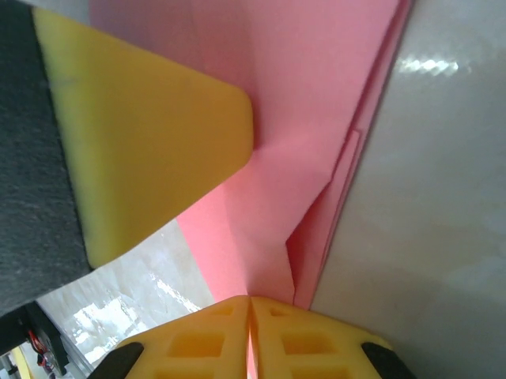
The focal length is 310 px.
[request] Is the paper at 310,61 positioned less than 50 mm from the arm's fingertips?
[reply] no
